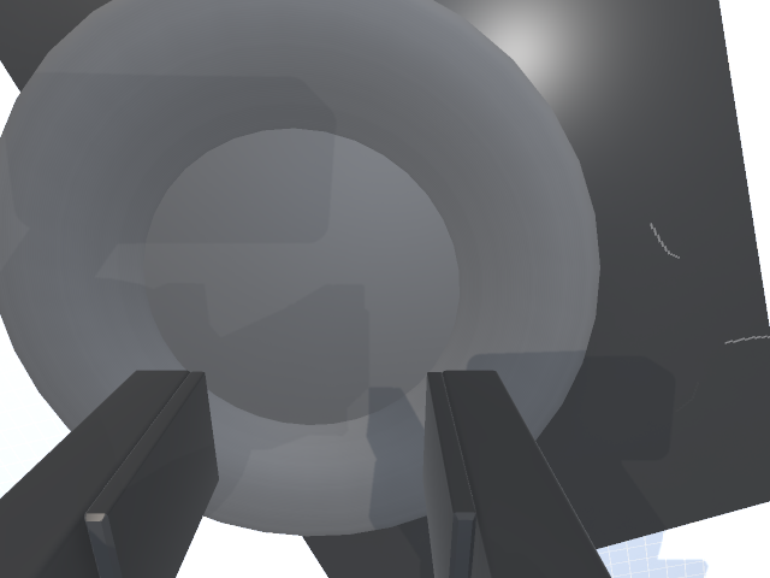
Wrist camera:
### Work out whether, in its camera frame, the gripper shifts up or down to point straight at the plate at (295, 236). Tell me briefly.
Looks like up.

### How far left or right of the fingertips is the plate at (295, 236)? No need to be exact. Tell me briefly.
2 cm left, approximately.

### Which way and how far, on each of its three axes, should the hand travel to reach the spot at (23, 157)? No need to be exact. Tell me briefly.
The spot at (23, 157) is 9 cm left, 4 cm up and 8 cm forward.

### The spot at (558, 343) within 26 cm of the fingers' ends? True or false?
True

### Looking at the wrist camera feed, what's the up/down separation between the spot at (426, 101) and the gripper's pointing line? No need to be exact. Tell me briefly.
That's 5 cm up, gripper frame.

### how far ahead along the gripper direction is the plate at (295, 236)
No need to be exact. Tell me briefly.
About 9 cm.

